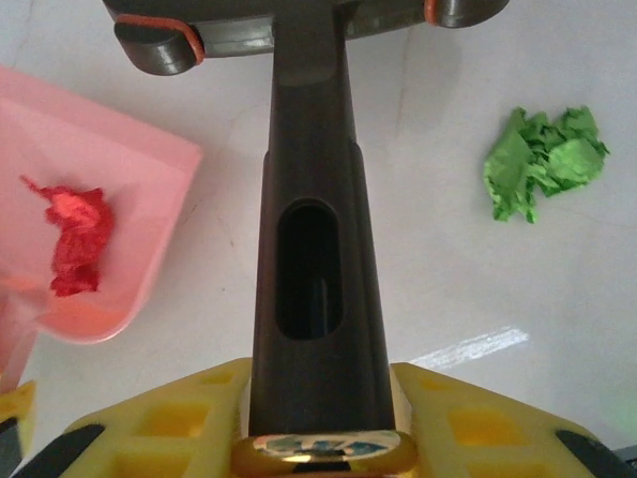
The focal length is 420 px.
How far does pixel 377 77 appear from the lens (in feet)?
0.793

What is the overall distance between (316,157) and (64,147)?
0.266 metres

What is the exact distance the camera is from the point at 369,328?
2.79 inches

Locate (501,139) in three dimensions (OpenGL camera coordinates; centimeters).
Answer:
(9.4, 5.1, -21.3)

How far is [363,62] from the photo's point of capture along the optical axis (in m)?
0.242

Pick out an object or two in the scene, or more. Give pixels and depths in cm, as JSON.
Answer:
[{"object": "green scrap", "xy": [542, 160], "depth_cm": 20.8}, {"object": "brush", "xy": [309, 190], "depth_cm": 8.4}]

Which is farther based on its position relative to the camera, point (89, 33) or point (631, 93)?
point (89, 33)

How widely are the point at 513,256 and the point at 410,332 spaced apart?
0.074 m

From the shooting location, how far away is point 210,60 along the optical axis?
262mm

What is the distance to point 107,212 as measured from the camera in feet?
0.913

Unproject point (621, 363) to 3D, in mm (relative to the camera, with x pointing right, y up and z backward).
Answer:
(170, -70, -232)

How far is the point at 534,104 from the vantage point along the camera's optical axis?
226 mm

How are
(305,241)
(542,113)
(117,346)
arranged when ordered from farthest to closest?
(117,346), (542,113), (305,241)

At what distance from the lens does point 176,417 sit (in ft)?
0.239

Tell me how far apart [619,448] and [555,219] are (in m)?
0.142

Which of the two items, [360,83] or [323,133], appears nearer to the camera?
[323,133]

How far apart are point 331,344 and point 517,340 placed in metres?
0.212

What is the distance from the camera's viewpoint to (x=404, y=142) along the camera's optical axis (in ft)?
0.796
